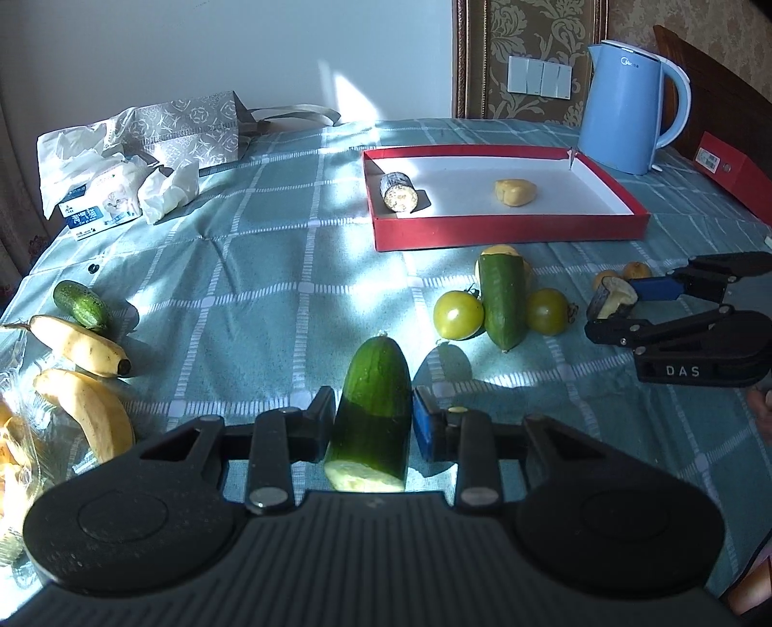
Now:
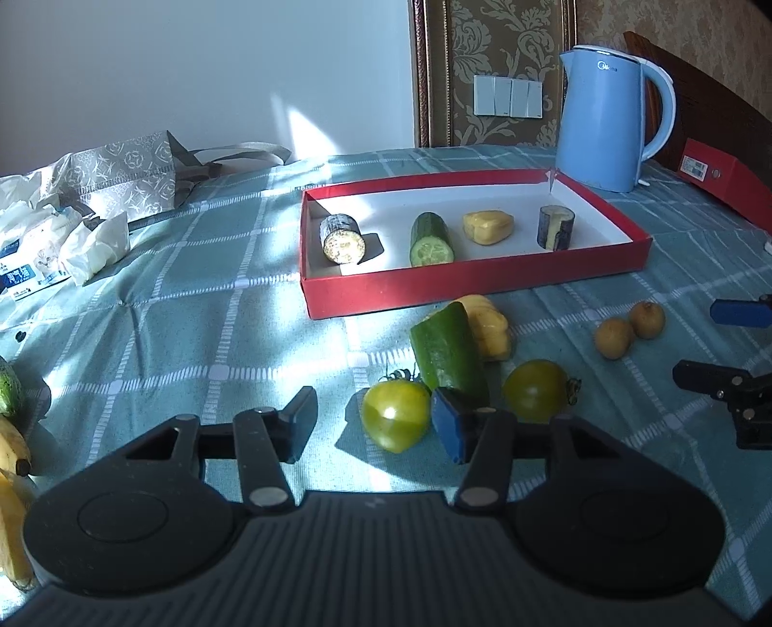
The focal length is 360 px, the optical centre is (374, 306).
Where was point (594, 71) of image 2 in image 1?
[618, 65]
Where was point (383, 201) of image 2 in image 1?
[428, 165]
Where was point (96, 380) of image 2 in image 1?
[187, 297]
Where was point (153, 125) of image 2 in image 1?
[204, 83]
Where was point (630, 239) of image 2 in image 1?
[632, 213]
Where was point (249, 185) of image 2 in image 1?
[305, 143]
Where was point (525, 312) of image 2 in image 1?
[540, 259]
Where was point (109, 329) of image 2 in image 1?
[194, 258]
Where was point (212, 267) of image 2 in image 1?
[284, 210]
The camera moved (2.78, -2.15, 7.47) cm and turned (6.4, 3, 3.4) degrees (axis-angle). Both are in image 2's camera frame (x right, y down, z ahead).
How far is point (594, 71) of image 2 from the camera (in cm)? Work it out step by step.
Same point in image 1: (618, 65)
Lens distortion: too large to triangulate
Depth ~ 37.4 cm
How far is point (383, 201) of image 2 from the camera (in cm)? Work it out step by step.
Same point in image 1: (428, 165)
Lens distortion: too large to triangulate
Depth ~ 39.1 cm
